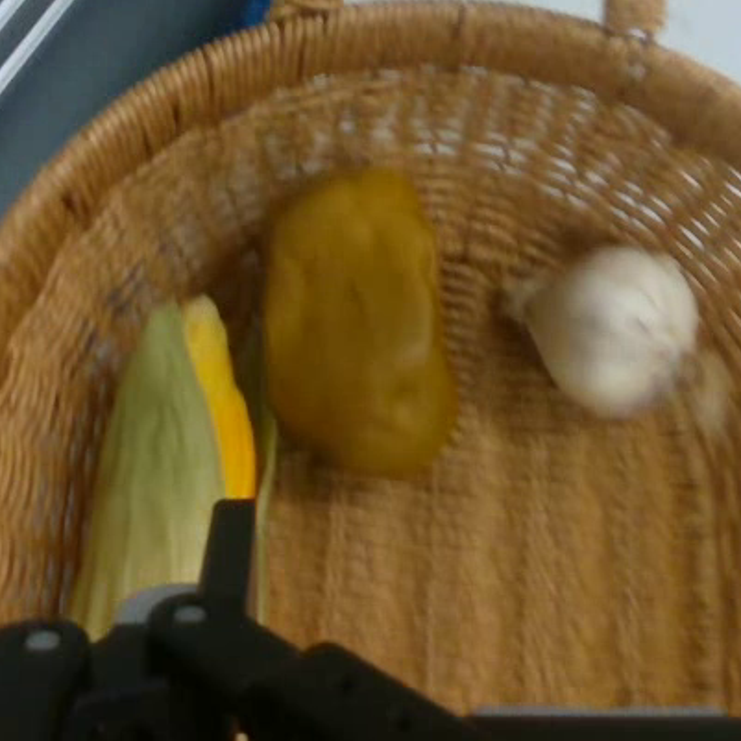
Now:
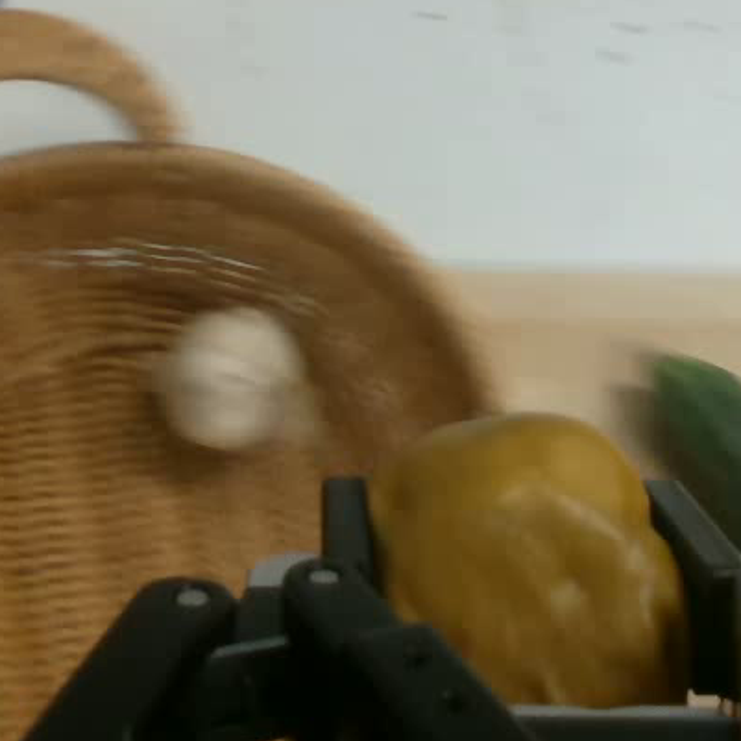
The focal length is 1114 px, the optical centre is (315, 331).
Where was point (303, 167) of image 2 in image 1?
hidden
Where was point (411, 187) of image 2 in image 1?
out of view
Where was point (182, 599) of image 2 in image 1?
on the gripper
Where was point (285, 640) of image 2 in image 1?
on the gripper
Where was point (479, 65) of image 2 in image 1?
out of view
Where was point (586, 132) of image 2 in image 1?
out of view
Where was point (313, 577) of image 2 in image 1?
on the gripper
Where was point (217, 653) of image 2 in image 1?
on the gripper
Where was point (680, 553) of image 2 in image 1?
on the gripper
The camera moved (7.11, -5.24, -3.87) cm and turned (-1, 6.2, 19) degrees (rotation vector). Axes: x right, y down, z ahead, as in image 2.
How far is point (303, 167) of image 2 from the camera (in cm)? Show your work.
Match in image 1: hidden, so can't triangulate
Depth by eye ≈ 45.0 cm
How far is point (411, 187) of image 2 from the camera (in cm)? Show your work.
Match in image 1: out of view, so can't triangulate
Depth by eye ≈ 44.7 cm
